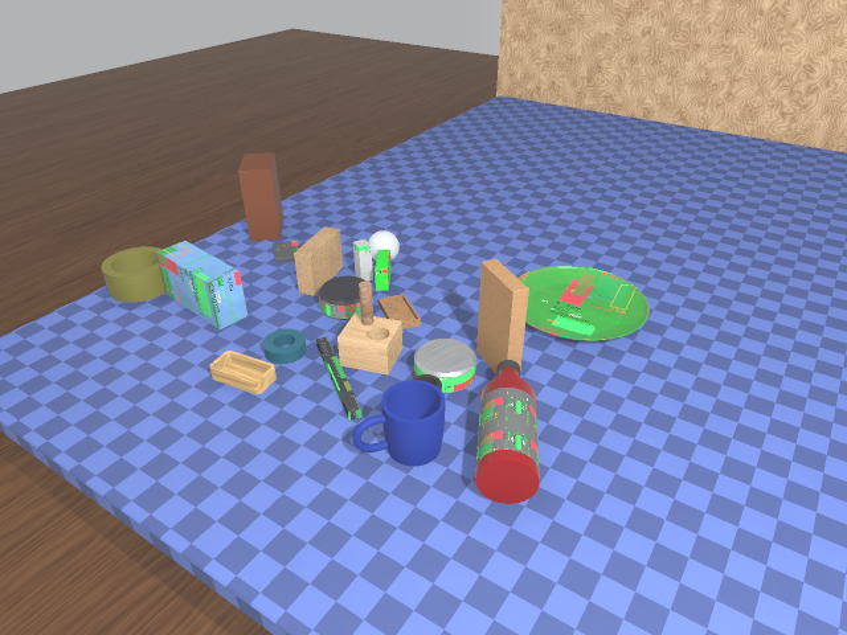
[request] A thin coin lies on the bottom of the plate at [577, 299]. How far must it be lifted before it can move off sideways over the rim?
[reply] 1.5 cm.
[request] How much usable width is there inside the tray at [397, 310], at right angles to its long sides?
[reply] 3.9 cm.
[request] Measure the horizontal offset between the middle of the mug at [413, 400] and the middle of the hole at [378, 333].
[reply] 17.3 cm.
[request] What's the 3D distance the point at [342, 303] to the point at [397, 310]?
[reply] 9.3 cm.
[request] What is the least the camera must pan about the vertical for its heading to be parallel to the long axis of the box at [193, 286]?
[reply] 48 deg.
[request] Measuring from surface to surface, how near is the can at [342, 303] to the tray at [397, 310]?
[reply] 0.9 cm.
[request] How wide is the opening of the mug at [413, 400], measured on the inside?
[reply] 6.4 cm.
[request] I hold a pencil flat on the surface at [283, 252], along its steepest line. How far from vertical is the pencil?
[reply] 88 deg.
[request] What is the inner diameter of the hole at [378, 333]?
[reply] 3.2 cm.
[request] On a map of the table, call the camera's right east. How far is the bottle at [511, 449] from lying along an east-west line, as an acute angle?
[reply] 83 deg.
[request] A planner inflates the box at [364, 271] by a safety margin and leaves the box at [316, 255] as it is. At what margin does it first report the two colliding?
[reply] 3.6 cm.
